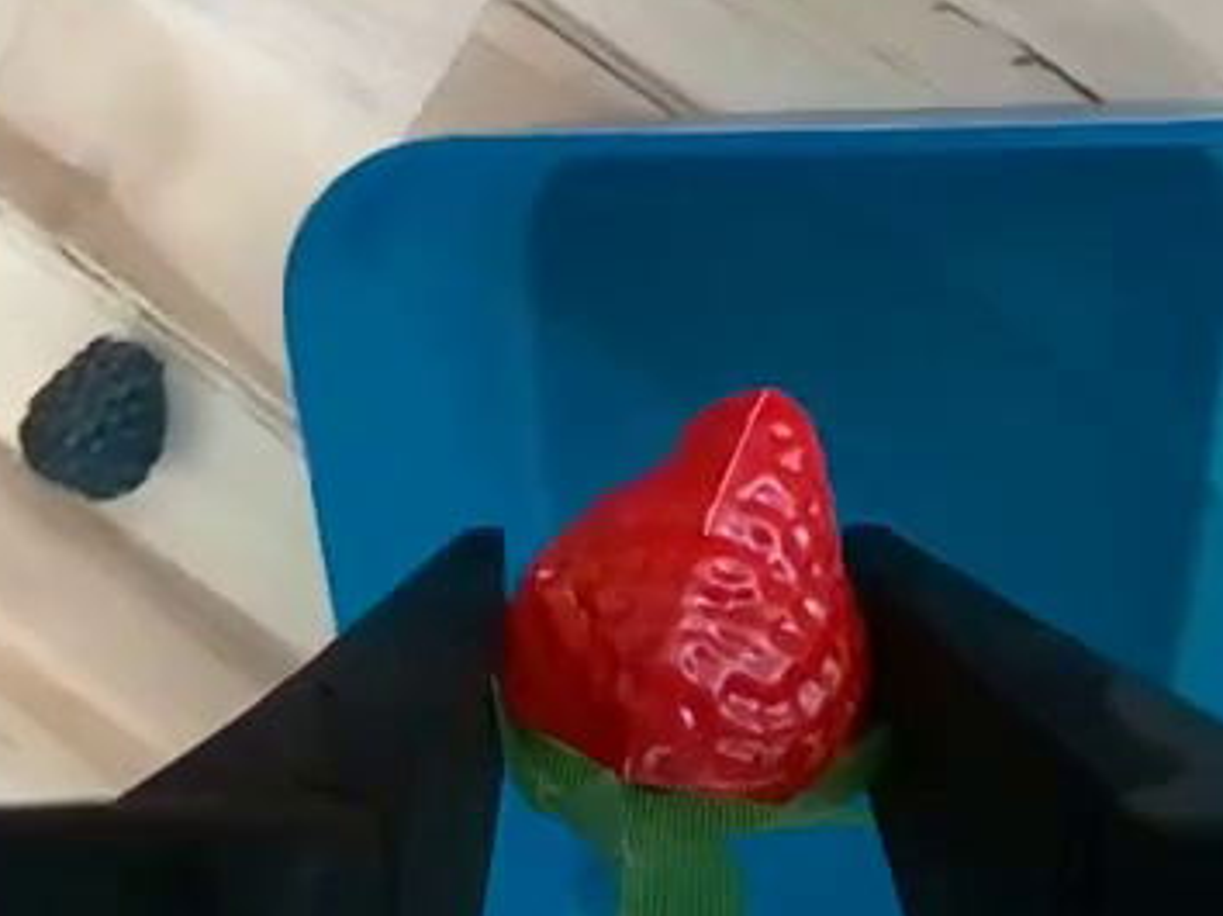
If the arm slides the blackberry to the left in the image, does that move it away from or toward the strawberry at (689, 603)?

away from

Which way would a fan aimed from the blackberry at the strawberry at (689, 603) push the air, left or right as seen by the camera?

right

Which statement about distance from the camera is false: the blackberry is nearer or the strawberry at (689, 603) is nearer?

the blackberry is nearer

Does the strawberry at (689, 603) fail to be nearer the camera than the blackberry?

no

